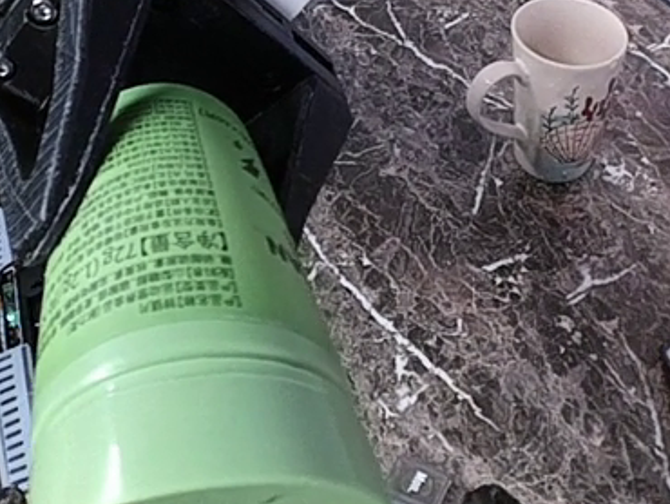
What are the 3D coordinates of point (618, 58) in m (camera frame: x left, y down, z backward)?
(-0.211, -0.135, -0.408)

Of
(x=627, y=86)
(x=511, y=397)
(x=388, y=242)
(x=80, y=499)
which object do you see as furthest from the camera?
(x=627, y=86)

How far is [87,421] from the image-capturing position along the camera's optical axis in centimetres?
6.7

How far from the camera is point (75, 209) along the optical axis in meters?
0.10

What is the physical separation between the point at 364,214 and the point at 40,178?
0.44 meters

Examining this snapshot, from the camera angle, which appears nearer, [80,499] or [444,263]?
[80,499]

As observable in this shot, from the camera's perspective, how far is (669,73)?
57.9cm

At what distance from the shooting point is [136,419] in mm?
65

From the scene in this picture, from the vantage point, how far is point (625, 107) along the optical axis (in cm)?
56.1

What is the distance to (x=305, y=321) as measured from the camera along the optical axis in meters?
0.09

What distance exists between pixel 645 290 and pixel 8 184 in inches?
18.39

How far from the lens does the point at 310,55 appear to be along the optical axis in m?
0.18

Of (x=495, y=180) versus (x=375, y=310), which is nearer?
(x=375, y=310)

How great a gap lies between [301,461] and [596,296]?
44.9cm

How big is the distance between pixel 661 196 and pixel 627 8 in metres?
0.28

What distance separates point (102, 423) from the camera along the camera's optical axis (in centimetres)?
6.6

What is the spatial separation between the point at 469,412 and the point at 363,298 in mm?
125

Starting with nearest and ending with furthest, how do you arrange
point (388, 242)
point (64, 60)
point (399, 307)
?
point (64, 60), point (399, 307), point (388, 242)

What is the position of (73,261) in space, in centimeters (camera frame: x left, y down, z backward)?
(4.1, 0.2, -9.2)

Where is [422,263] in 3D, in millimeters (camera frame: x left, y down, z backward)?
(-71, 10, -500)

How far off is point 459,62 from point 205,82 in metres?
0.51

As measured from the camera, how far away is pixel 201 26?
0.515 feet

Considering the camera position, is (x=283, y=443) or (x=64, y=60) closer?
(x=283, y=443)
